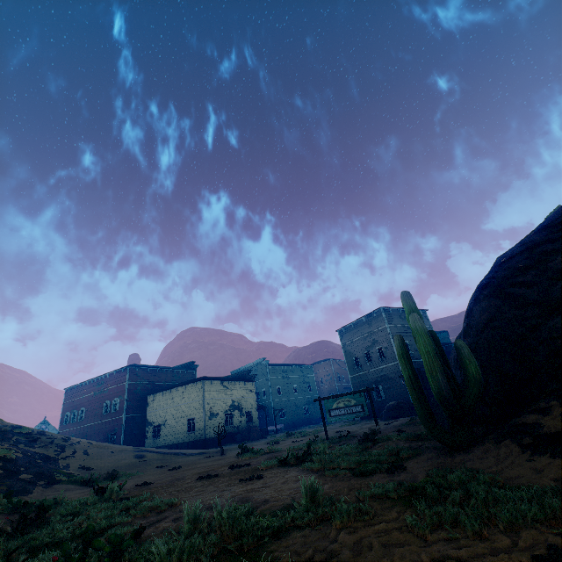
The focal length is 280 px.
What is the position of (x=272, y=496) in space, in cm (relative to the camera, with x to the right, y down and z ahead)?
(-17, 445, 580)

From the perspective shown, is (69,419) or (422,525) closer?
(422,525)

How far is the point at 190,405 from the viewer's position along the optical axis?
107 feet

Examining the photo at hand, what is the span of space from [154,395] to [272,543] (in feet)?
126

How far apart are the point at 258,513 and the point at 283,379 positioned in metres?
51.6

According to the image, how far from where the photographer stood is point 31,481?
1207 centimetres

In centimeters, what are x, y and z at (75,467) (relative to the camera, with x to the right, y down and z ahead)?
(-1191, 1079, 1625)

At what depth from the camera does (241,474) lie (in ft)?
30.3

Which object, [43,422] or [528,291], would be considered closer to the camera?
[528,291]

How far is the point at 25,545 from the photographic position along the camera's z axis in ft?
17.0

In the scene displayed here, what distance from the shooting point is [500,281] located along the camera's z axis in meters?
9.38

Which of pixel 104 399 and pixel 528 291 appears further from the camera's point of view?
pixel 104 399

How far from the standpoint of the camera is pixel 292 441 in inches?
738

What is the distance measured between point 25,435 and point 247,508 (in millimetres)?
23713

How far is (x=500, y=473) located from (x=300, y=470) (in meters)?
5.33

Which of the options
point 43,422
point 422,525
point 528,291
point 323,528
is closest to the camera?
point 422,525

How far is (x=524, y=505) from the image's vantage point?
324 centimetres

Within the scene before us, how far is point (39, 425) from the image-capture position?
214 feet

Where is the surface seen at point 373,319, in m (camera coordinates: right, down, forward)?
(10.84, 4.47, 32.88)

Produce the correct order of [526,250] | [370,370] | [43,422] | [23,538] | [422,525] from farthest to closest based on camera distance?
[43,422], [370,370], [526,250], [23,538], [422,525]

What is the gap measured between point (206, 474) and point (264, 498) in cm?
609

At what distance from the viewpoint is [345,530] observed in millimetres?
3529

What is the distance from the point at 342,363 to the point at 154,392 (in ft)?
170
